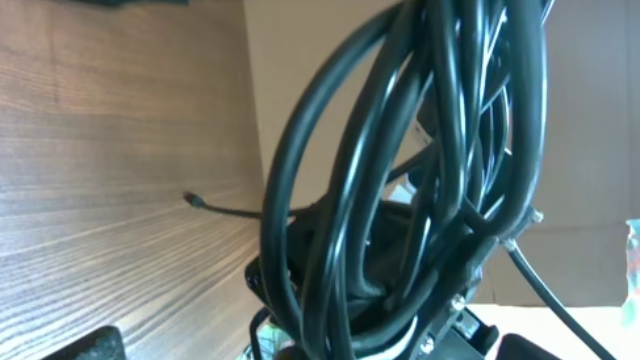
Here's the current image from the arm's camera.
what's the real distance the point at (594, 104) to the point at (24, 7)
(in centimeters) 82.0
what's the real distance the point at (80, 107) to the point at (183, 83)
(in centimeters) 20.8
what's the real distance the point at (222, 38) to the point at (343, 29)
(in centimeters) 23.1
